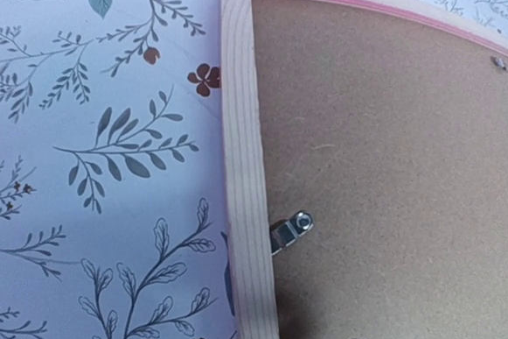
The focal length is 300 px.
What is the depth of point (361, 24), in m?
0.146
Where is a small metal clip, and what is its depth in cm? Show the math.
Pixel: (288, 231)
Edge pixels: (271, 241), (312, 216)
Span in the image = √((312 - 271)² + (241 - 216)²) = 48 px
Actual span ≈ 2.0 cm
Depth = focal length · actual span / span in the image = 300 · 2.0 / 48 = 12.5 cm
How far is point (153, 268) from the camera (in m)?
0.113
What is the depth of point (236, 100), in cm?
12.3
